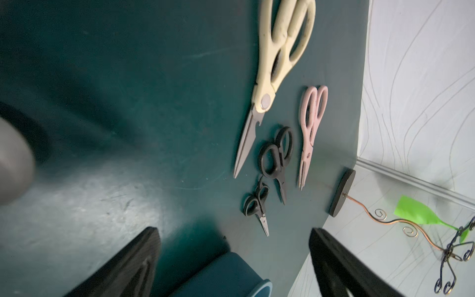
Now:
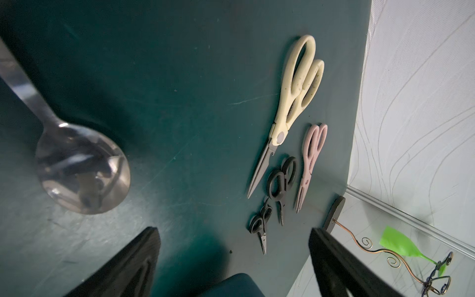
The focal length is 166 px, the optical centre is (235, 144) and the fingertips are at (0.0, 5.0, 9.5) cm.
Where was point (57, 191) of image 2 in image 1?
out of view
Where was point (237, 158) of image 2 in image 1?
[211, 130]
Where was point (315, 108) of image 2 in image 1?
[310, 67]
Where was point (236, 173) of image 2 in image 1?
[216, 149]
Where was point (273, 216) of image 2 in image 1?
[272, 195]
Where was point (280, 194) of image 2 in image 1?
[276, 171]
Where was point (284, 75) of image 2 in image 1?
[261, 16]
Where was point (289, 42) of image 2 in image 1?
out of view
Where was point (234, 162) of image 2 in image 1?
[208, 135]
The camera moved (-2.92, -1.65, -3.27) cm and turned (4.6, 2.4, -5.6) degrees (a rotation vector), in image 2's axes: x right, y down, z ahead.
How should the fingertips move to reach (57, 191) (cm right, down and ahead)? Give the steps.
In image 1: out of view, so can't triangulate
Estimated depth ≈ 8.3 cm
Right of the camera ≈ -9.0 cm
Down from the camera ≈ 2.2 cm
Offset = (right, down, depth) - fingertips = (-9.0, 2.2, 8.3) - (0.0, 5.0, 9.5) = (-9.0, -2.8, -1.2) cm
Between the fingers? no
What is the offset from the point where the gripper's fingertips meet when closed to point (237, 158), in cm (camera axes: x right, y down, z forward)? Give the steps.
In image 1: (211, 130)
Lens distortion: small
Corrected for the turn = (211, 130) rotated by (-4.6, -2.4, 5.6) degrees = (205, 141)
Shift in x = 205 - 237 = -32 px
Pixels from centre = 205 - 235 = -30 px
Depth = (focal length · move right - pixels from centre · move ahead) / shift = (166 · (-2.92) - (-30) · (-3.27)) / (-32) = (-484.72 - 98.1) / (-32) = -582.82 / (-32) = 18.2 cm
Right of the camera = (x - centre x) · depth / focal length = (237 - 235) · 18.2 / 166 = 0.2 cm
Down from the camera = (y - centre y) · depth / focal length = (158 - 144) · 18.2 / 166 = 1.5 cm
Offset = (right, down, depth) - fingertips = (0.2, 1.5, 18.2) - (0.0, 5.0, 9.5) = (0.2, -3.5, 8.7) cm
Between the fingers? no
